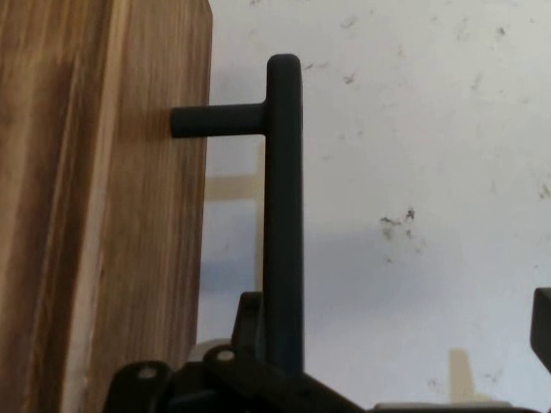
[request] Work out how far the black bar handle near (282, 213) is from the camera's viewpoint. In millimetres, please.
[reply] Looks like 224 mm.
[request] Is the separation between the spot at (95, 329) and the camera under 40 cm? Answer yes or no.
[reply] yes
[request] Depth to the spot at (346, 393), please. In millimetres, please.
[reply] It's roughly 266 mm from the lens.
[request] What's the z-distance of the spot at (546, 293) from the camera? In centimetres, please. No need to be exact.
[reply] I'd say 16 cm.
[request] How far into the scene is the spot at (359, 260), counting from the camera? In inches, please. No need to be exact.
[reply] 11 in or so.
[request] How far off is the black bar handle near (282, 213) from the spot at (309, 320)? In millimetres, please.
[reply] About 77 mm.
